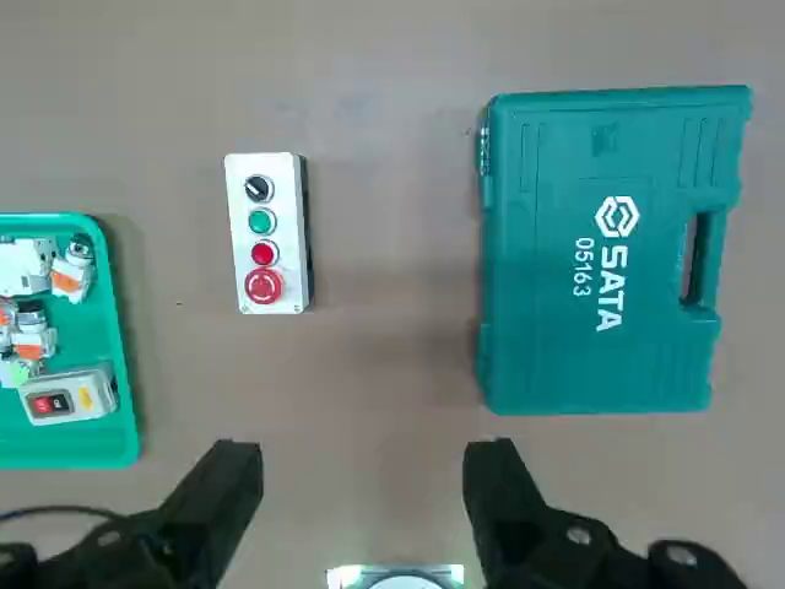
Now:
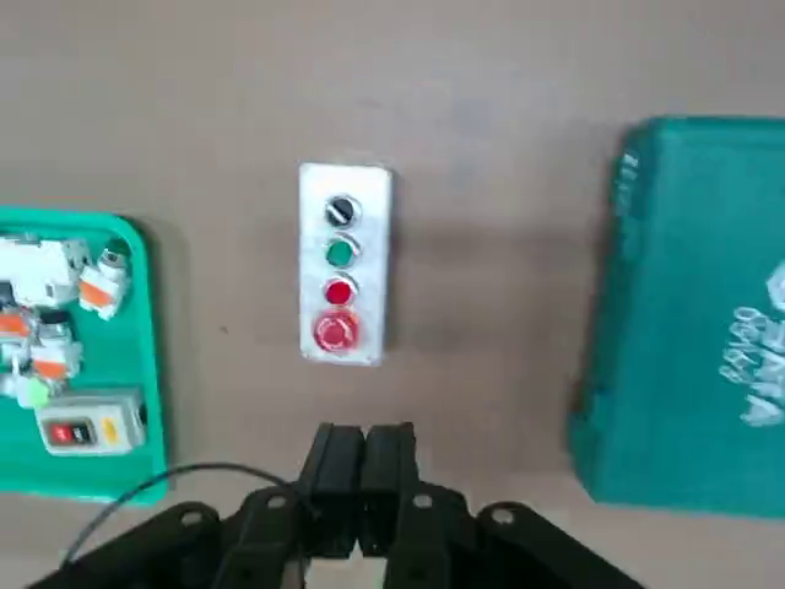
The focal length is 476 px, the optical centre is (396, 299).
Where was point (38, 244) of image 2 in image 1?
[13, 243]
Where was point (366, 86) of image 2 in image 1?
[274, 91]
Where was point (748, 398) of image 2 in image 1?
[599, 312]
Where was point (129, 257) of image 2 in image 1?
[92, 247]
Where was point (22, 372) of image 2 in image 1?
[5, 357]
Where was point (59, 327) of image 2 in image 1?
[35, 314]
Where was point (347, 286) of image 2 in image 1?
[270, 249]
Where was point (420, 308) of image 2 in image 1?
[339, 269]
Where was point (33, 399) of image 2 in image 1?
[16, 380]
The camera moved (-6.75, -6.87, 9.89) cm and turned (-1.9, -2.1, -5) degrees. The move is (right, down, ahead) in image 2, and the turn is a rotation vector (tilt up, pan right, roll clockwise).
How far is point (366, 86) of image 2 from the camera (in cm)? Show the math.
Match in image 1: (274, 91)
Lens distortion: small
With the camera's turn undone = (274, 91) rotated by (1.9, 2.1, 5) degrees = (310, 64)
Disparity in x = 310 - 366 = -56 px
Pixels from centre = 310 - 396 = -86 px
Depth = (focal length * move right - pixels from centre * move ahead) / disparity = (476 * (-6.75) - (-86) * 9.89) / (-56) = (-3213 - (-850.54)) / (-56) = -2362.46 / (-56) = 42.2 cm
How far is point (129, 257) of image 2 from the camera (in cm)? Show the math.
Match in image 1: (92, 247)
Lens distortion: small
With the camera's turn undone = (92, 247) rotated by (1.9, 2.1, 5) degrees = (121, 207)
Disparity in y = 207 - 257 = -50 px
Pixels from centre = 207 - 299 = -92 px
Depth = (focal length * move down - pixels from centre * move ahead) / disparity = (476 * (-6.87) - (-92) * 9.89) / (-50) = (-3270.12 - (-909.88)) / (-50) = -2360.24 / (-50) = 47.2 cm
